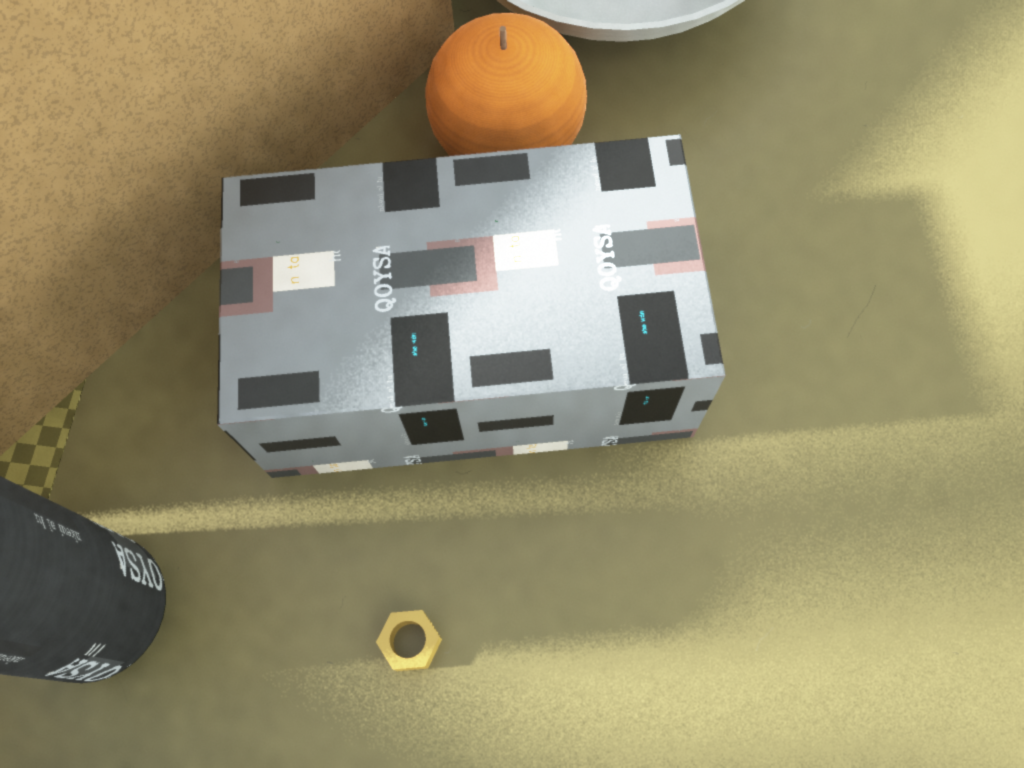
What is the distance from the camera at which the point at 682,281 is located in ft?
1.021

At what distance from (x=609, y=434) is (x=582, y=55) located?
0.186 metres

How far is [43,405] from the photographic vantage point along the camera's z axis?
1.204 feet

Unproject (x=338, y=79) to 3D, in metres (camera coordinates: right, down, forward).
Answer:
(-0.070, -0.123, 0.380)

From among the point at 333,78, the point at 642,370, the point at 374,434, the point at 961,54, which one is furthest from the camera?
the point at 961,54

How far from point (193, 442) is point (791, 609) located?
23.4 centimetres

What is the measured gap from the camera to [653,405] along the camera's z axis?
0.322m

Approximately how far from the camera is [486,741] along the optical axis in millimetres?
326

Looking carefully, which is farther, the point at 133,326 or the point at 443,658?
the point at 133,326

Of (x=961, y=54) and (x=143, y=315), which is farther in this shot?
(x=961, y=54)

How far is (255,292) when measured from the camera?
314 mm

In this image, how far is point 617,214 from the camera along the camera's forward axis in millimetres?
321

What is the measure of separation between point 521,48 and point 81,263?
17.9 cm

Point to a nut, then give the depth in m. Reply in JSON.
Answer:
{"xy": [391, 631], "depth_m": 0.330}

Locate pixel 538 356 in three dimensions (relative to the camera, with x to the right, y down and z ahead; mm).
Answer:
(9, -9, 303)

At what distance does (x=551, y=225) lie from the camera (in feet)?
1.049

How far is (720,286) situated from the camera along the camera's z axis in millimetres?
385

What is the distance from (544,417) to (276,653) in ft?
0.424
